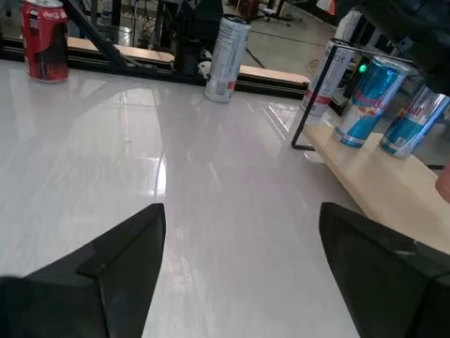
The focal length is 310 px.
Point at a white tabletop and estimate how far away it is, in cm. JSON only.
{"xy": [153, 178], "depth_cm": 39.0}
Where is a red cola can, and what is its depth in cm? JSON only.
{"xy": [45, 40], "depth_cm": 47.7}
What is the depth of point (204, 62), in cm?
65.8
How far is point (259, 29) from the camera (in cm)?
494.7
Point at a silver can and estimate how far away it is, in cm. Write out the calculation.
Pixel: (226, 58)
Endpoints: (212, 54), (241, 63)
Apparent span = √((241 - 212)² + (63 - 54)²) = 30 px
Real span ≈ 5.7 cm
Depth = focal length × real span / apparent span = 310 × 5.7 / 30 = 58.9 cm
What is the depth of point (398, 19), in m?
0.288
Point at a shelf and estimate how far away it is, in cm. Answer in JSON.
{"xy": [405, 192], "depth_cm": 42.1}
